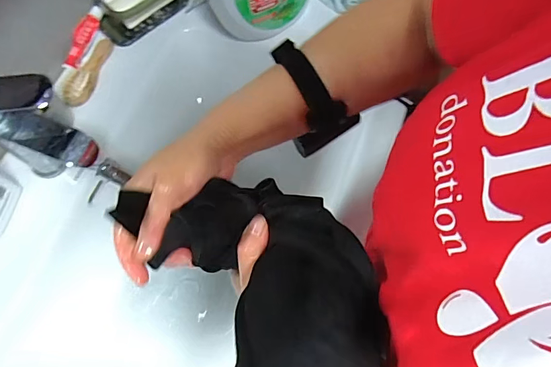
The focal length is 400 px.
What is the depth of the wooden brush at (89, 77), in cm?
61.4
